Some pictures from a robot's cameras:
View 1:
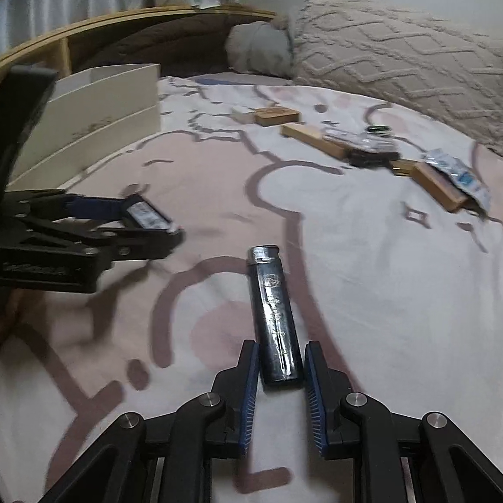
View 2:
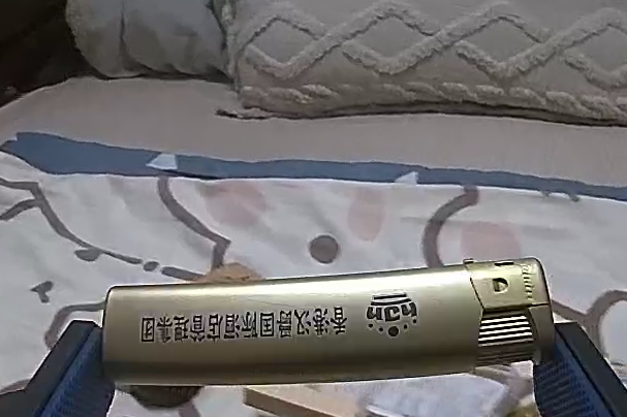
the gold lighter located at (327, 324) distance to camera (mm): 106
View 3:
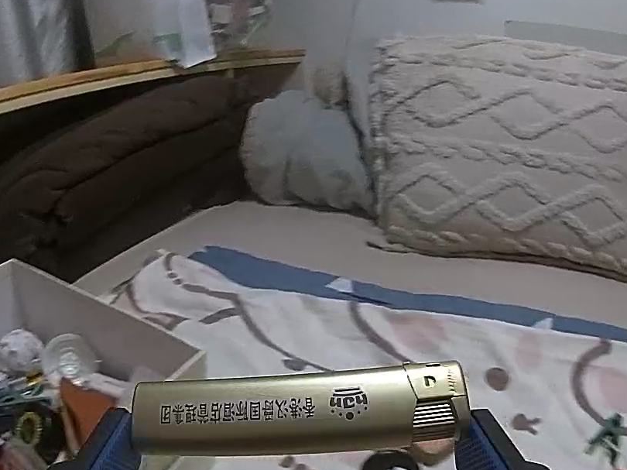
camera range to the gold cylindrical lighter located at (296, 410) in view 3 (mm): 106
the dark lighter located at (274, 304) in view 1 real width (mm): 18
